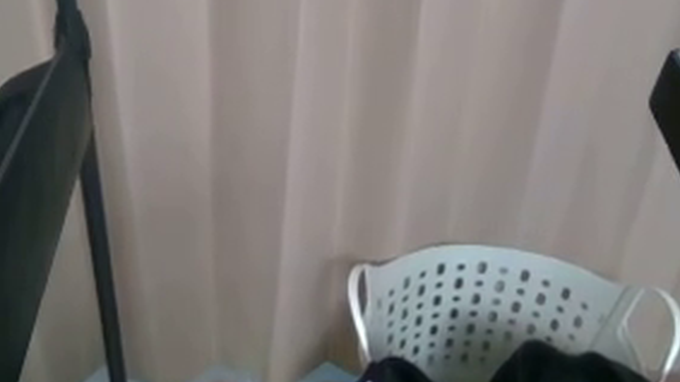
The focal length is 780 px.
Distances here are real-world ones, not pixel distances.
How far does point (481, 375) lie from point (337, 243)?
0.392 meters

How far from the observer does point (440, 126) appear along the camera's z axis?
3.676ft

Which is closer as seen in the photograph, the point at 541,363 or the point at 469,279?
the point at 541,363

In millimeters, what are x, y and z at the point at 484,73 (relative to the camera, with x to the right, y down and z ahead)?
(199, -164, 1078)

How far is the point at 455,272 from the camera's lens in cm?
134.0

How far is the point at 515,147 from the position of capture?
1171 mm

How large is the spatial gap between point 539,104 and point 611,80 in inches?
4.07

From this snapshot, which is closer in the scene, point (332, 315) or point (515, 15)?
point (515, 15)

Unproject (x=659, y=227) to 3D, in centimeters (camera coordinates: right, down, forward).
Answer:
(51.4, 5.6, 128.5)

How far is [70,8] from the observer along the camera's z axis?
0.718 meters

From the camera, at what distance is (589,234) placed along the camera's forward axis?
1.299 m

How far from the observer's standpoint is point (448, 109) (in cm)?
110.6

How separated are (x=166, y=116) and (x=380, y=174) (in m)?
0.326

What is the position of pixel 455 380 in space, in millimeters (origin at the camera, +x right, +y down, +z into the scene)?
(207, 339, 1457)

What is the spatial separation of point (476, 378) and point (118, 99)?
0.835 m

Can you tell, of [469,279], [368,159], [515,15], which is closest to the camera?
[515,15]

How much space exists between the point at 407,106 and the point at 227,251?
15.76 inches

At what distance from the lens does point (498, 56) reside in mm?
1062

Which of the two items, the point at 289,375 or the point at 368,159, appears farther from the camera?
the point at 289,375

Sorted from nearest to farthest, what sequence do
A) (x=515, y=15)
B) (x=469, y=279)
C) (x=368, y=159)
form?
(x=515, y=15) → (x=368, y=159) → (x=469, y=279)

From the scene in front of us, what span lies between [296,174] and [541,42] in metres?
0.385

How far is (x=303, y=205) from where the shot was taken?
1.173 m

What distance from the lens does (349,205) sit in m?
1.238
